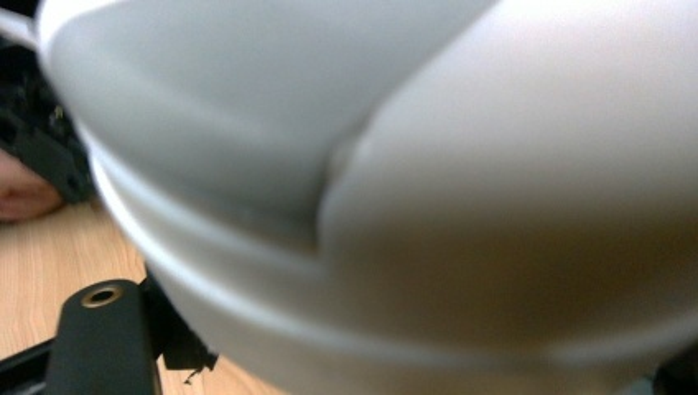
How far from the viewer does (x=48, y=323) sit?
0.754ft

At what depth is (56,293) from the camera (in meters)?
0.246

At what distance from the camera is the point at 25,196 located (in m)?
0.279

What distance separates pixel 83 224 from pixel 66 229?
12mm

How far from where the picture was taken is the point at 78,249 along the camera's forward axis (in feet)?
0.900

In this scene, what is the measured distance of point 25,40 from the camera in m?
0.212

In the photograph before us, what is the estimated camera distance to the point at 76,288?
248 mm

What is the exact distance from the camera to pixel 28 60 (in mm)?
218

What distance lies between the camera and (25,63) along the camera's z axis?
0.219m

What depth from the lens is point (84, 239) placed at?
0.282 meters

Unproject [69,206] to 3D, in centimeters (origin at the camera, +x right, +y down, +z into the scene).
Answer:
(-24.5, 0.8, 31.3)

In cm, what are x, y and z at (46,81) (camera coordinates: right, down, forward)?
(-19.3, -7.4, 22.8)

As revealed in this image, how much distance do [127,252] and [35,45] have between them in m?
0.146

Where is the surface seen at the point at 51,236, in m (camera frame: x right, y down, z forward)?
(-0.239, 0.032, 0.287)
